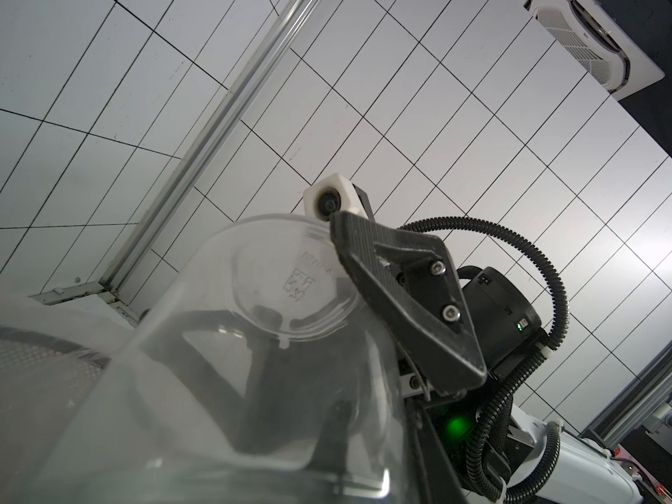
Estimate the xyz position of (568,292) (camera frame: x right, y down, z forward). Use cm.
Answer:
(47.5, 7.8, 52.1)

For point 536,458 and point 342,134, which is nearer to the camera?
point 536,458

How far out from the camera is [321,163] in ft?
1.91

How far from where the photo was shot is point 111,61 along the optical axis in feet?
1.30

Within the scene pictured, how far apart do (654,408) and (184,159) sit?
1.07 m

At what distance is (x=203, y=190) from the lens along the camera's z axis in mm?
635

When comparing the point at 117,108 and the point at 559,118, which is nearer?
the point at 117,108

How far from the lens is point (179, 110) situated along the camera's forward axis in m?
0.52

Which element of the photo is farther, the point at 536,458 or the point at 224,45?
the point at 224,45

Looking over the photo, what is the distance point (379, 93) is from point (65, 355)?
552mm

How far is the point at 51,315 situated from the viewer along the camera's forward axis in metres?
0.22

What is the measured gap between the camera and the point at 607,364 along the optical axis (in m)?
0.53

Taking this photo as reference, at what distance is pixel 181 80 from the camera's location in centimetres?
48.8

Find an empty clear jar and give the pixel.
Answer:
[260,280]

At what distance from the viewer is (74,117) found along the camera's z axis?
1.344 feet

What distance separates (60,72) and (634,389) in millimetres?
1053

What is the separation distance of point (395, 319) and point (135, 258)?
72.8cm

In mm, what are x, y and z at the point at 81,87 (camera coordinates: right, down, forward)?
(-306, -189, 392)
